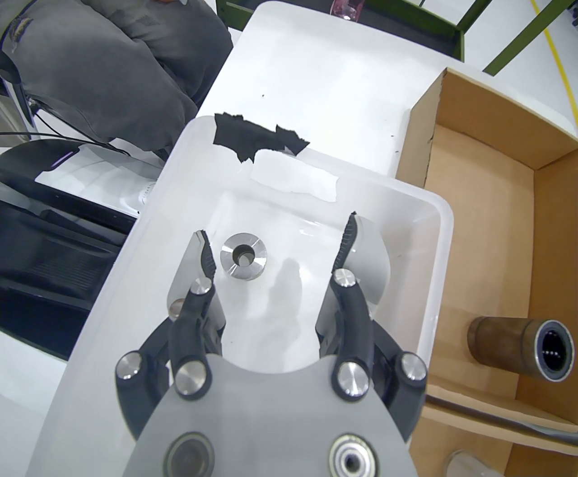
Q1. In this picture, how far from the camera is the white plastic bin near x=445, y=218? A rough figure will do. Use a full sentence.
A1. The depth of the white plastic bin near x=445, y=218 is 145 mm.

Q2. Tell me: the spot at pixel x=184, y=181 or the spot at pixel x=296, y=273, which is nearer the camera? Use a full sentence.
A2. Between the spot at pixel x=184, y=181 and the spot at pixel x=296, y=273, the one that comes first in depth is the spot at pixel x=184, y=181.

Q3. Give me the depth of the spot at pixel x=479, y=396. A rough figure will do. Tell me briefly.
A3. The depth of the spot at pixel x=479, y=396 is 171 mm.

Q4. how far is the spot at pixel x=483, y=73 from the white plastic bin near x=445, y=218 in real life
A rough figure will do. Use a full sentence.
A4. As the crow flies, the white plastic bin near x=445, y=218 to the spot at pixel x=483, y=73 is 382 mm.

